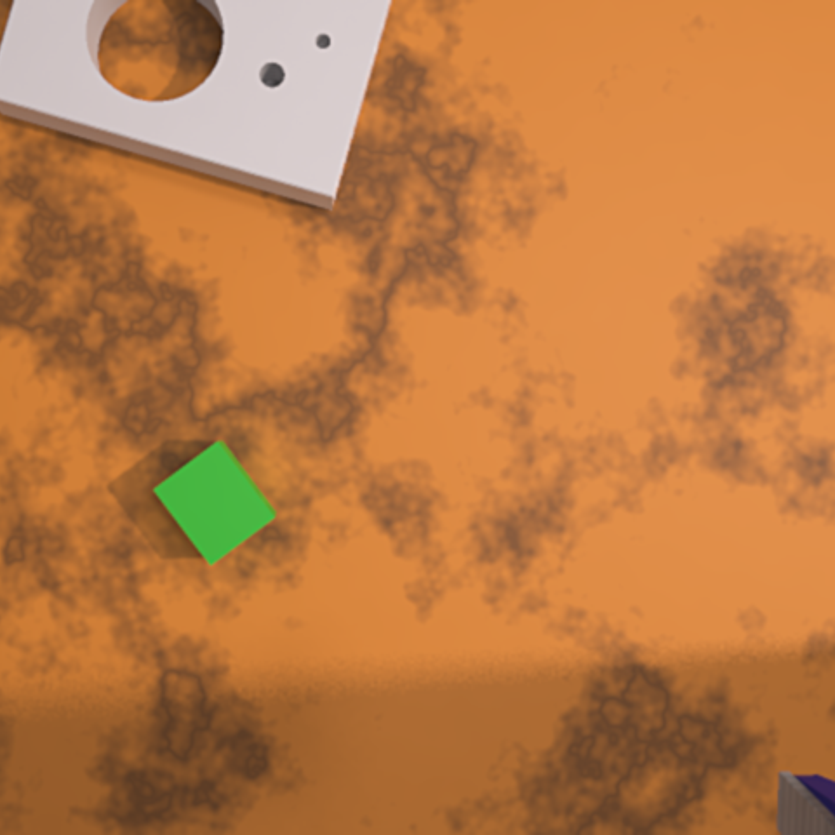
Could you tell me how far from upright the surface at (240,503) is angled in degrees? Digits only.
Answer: 90
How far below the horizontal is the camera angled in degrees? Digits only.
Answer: 83
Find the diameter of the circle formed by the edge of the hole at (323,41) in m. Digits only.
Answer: 0.005
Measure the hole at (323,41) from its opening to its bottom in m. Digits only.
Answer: 0.007
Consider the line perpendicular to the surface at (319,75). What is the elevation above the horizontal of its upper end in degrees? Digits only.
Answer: 90
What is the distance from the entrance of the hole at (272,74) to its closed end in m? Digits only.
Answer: 0.015
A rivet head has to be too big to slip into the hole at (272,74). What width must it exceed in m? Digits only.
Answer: 0.008
